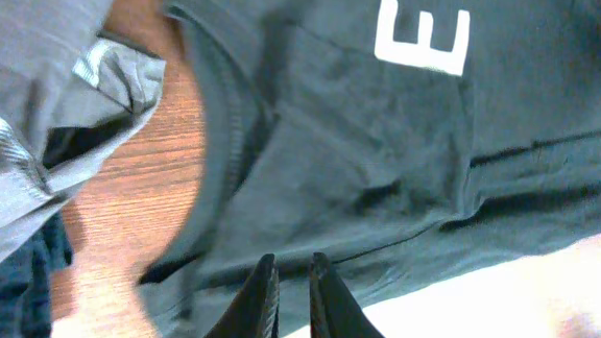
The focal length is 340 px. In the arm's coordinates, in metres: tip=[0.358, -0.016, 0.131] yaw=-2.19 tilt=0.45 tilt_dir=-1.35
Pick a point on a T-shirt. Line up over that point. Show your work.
T-shirt: pixel (415, 83)
Spot straight below the gripper: (231, 175)
Offset right in the image ≈ 0.145 m
Offset up in the image ≈ 0.065 m
Image right, in the arm's axes = (cos(yaw), sin(yaw)) = (cos(-2.19), sin(-2.19)) = (-0.580, -0.814)
Image up, in the arm's axes = (-sin(yaw), cos(yaw)) = (0.814, -0.580)
Move = offset right × image right + offset up × image up = 0.145 × (-0.580, -0.814) + 0.065 × (0.814, -0.580) = (-0.031, -0.156) m
Target = tip + move = (0.358, -0.016) + (-0.031, -0.156) = (0.327, -0.172) m
Length of the move = √((-0.031)² + (-0.156)²) = 0.159 m
Lined up before the move (within 0.02 m)? 0.159 ≥ 0.02, so no
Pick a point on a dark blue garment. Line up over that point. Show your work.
Dark blue garment: pixel (7, 300)
Spot straight below the gripper: (231, 175)
Offset right in the image ≈ -0.123 m
Offset up in the image ≈ -0.058 m
Image right, in the arm's axes = (cos(yaw), sin(yaw)) = (cos(-2.19), sin(-2.19)) = (-0.580, -0.814)
Image up, in the arm's axes = (-sin(yaw), cos(yaw)) = (0.814, -0.580)
Move = offset right × image right + offset up × image up = -0.123 × (-0.580, -0.814) + (-0.058) × (0.814, -0.580) = (0.024, 0.134) m
Target = tip + move = (0.358, -0.016) + (0.024, 0.134) = (0.382, 0.118) m
Length of the move = √(0.024² + 0.134²) = 0.136 m
Lined up before the move (within 0.02 m)? 0.136 ≥ 0.02, so no
